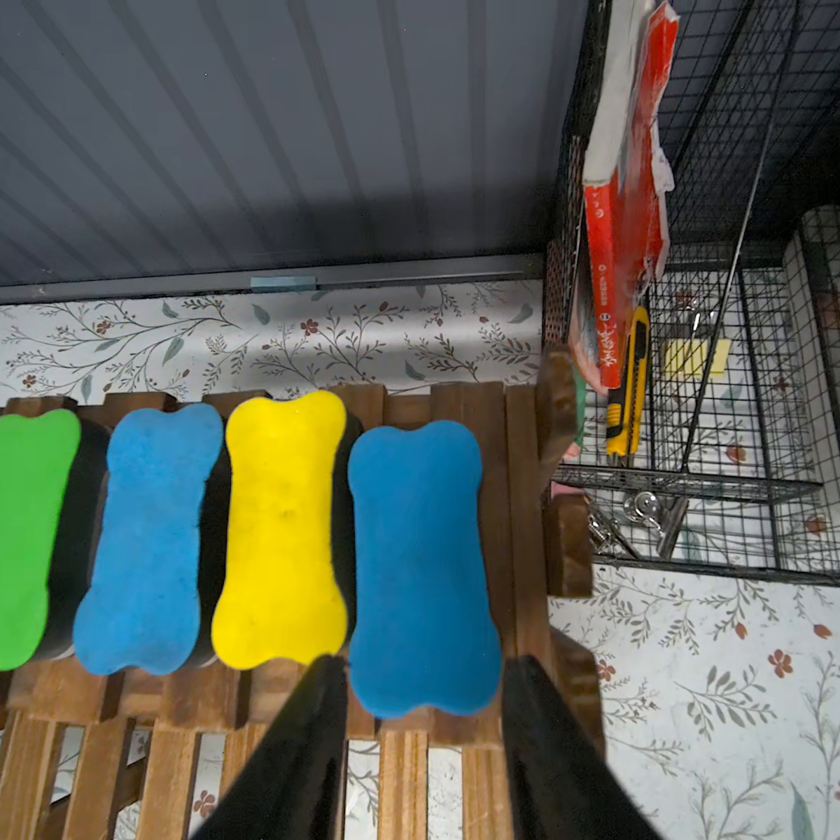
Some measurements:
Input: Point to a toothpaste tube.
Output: No toothpaste tube in view, so I can't say.
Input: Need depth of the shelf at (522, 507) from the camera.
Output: Roughly 5.8in.
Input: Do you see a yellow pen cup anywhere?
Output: no
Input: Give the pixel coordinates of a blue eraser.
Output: (420, 551)
